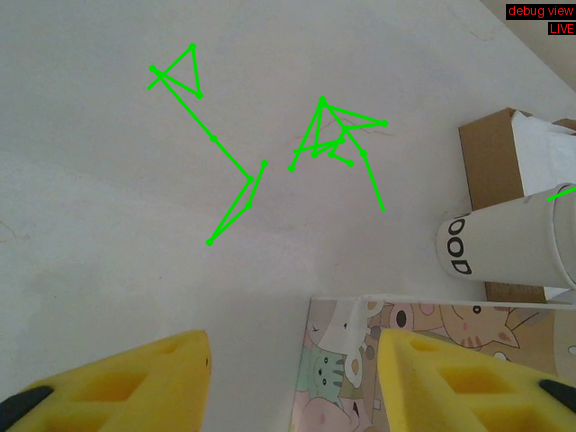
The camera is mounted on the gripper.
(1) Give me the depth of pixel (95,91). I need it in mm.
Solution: It's about 214 mm away.
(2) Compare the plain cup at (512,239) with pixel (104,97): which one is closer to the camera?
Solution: Pixel (104,97) is in front.
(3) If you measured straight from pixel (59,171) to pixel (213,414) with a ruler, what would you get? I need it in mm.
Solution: My estimate is 171 mm.
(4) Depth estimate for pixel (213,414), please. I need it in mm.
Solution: Around 218 mm.
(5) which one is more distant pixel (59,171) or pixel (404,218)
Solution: Pixel (404,218), I'd say.
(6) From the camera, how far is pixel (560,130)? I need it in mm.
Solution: Somewhere near 444 mm.
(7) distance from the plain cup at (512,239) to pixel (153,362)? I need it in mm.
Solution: Roughly 300 mm.
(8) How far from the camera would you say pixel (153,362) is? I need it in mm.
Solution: Depth: 73 mm.
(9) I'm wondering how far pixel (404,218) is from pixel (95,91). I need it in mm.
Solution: Somewhere around 271 mm.
